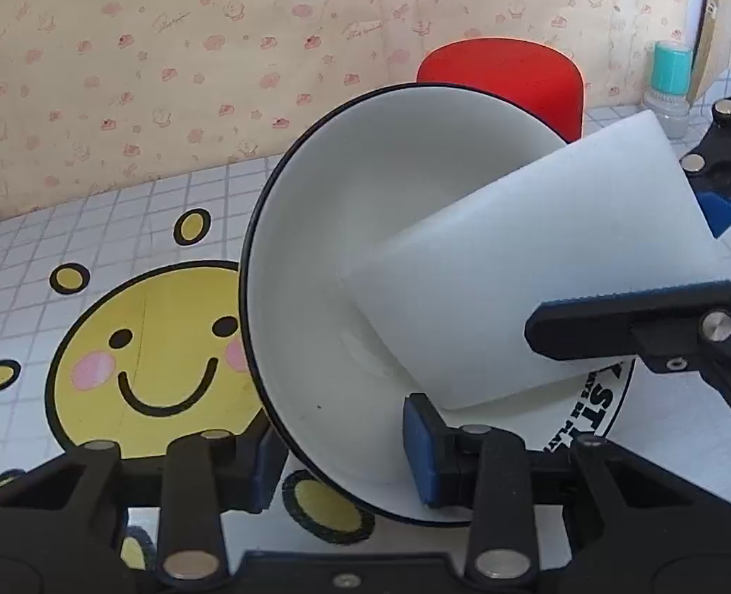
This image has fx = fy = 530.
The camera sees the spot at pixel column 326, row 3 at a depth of 26.1 centimetres.
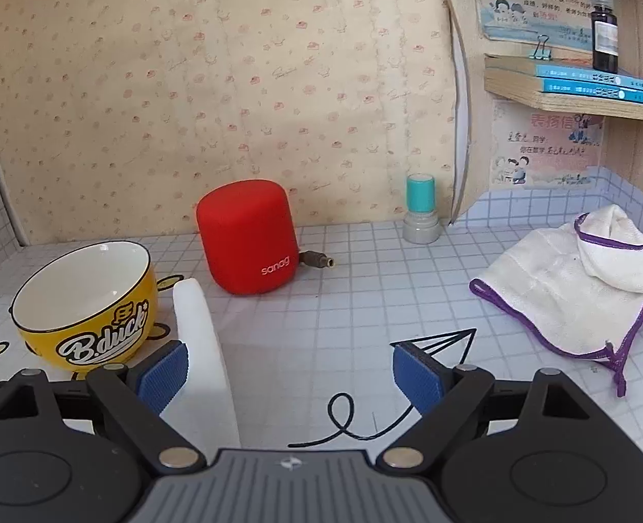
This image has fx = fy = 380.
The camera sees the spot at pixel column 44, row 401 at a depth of 6.3 centimetres.
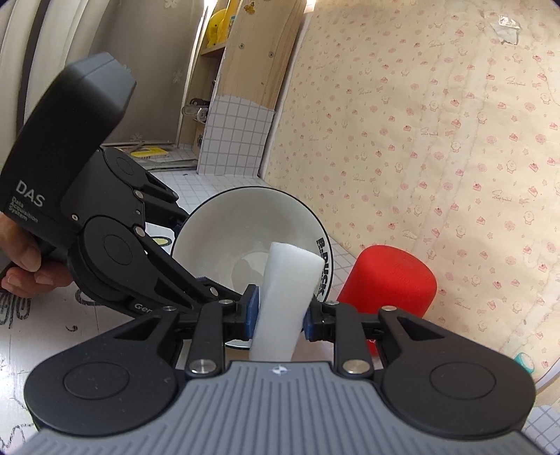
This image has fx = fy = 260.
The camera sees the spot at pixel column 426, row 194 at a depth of 26.1 centimetres.
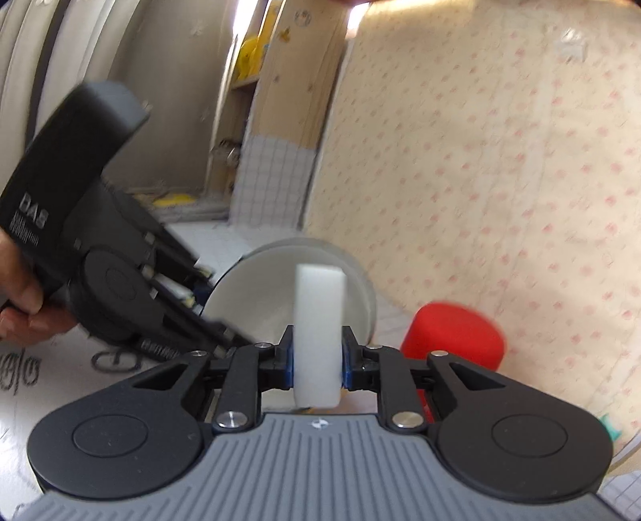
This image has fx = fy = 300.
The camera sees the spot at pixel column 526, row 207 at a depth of 22.6 centimetres.
